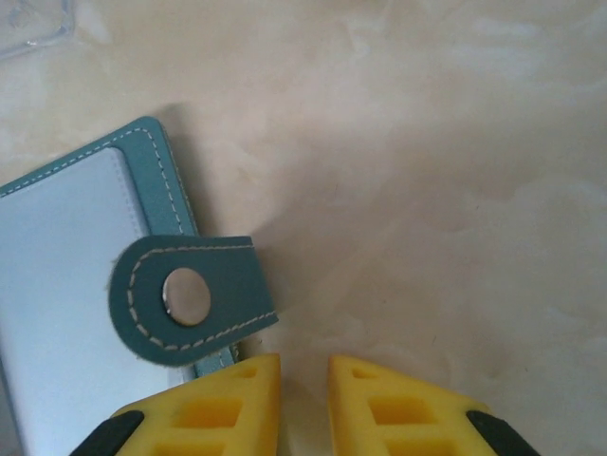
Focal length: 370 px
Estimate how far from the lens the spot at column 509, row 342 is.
8.3cm

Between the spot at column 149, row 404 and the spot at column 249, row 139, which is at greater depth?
the spot at column 249, row 139

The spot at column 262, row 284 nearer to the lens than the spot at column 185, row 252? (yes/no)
no

